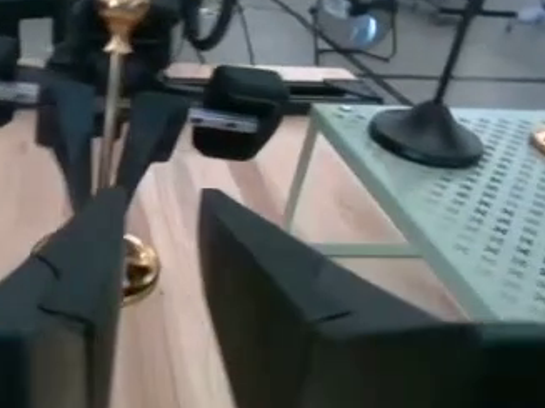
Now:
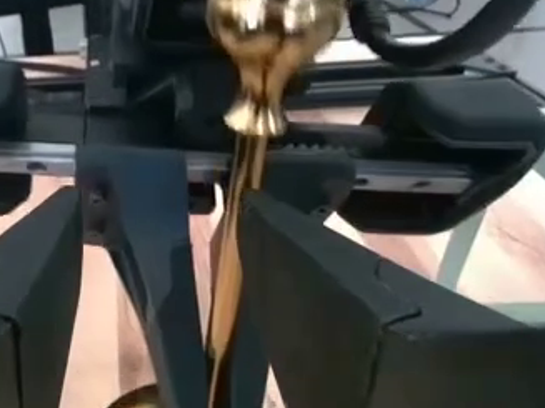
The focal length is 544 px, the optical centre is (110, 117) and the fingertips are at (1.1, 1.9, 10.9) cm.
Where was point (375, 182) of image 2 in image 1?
[206, 121]
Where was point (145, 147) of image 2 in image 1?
[79, 82]
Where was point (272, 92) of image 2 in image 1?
[125, 34]
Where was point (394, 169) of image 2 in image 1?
[215, 113]
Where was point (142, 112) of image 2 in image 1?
[81, 69]
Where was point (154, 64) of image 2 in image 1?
[87, 44]
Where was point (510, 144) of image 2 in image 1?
[264, 100]
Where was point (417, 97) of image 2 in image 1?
[223, 72]
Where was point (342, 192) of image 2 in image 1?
[183, 121]
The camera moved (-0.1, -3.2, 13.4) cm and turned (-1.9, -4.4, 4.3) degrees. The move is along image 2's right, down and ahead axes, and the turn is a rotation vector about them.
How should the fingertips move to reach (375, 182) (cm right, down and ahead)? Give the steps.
Same point in image 1: (206, 121)
Lens distortion: small
Without the rotation = (206, 121) rotated by (1.9, 4.4, -4.3) degrees = (249, 94)
Parallax in x = 249 − 375 = -126 px
Pixels from centre = 249 − 110 = 139 px
Depth = (focal length × move right − pixels from centre × move ahead) / parallax = (544 × (-0.1) − 139 × 13.4) / (-126) = (-54.4 − 1862.6) / (-126) = -1917 / (-126) = 15.2 cm
Right of the camera = (x − centre x) × depth / focal length = (375 − 110) × 15.2 / 544 = 7.4 cm
Down from the camera = (y − centre y) × depth / focal length = (182 − 117) × 15.2 / 544 = 1.8 cm
Offset = (right, down, depth) − fingertips = (7.4, 1.8, 15.2) − (1.1, 1.9, 10.9) = (6.3, -0.1, 4.3) cm
Is that point where the fingertips would close? no
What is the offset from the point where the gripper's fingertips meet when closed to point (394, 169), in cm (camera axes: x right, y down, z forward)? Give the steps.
Same point in image 1: (215, 113)
Lens distortion: small
Without the rotation = (215, 113) rotated by (1.9, 4.4, -4.3) degrees = (258, 85)
Parallax in x = 258 − 394 = -136 px
Pixels from centre = 258 − 110 = 148 px
Depth = (focal length × move right − pixels from centre × move ahead) / parallax = (544 × (-0.1) − 148 × 13.4) / (-136) = (-54.4 − 1983.2) / (-136) = -2037.6 / (-136) = 15.0 cm
Right of the camera = (x − centre x) × depth / focal length = (394 − 110) × 15.0 / 544 = 7.8 cm
Down from the camera = (y − centre y) × depth / focal length = (169 − 117) × 15.0 / 544 = 1.4 cm
Offset = (right, down, depth) − fingertips = (7.8, 1.4, 15.0) − (1.1, 1.9, 10.9) = (6.7, -0.5, 4.1) cm
Is that point where the fingertips would close? no
